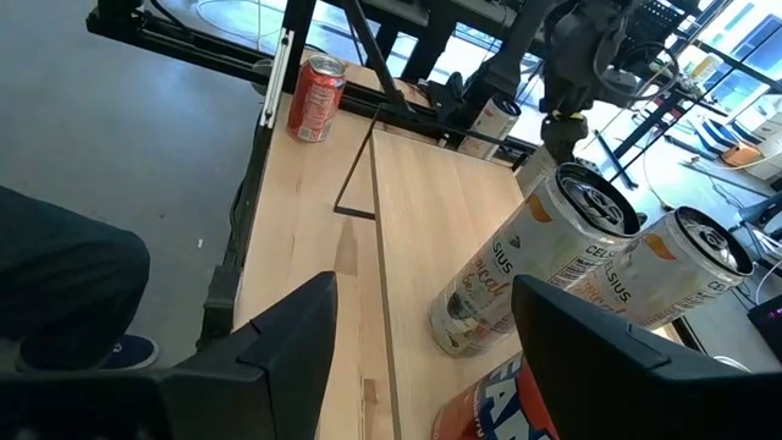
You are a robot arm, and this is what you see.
Viewed upside down, would the slim can at (571,225) look higher in the photo than the white can at (497,116)? Format: JSON
Answer:
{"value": "yes"}
A cursor meant for the red can at (321,81) was placed on the white can at (497,116) by mistake. Which direction, as seen in this photo, corrects it: right or left? Format: JSON
Answer:
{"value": "left"}
Hooking the slim can at (571,225) and towing it rightward across the picture would take it which way, toward the centre or away from the centre? Format: JSON
Answer:
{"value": "away from the centre"}
Suppose the arm on whichever side of the frame is closer handles the slim can at (571,225). Is that the left-side arm? Format: JSON
Answer:
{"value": "no"}
Pulling a string tight with the white can at (497,116) as the anchor and the red can at (321,81) as the far end, which way does it stretch in the image, right or left? Format: JSON
Answer:
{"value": "left"}
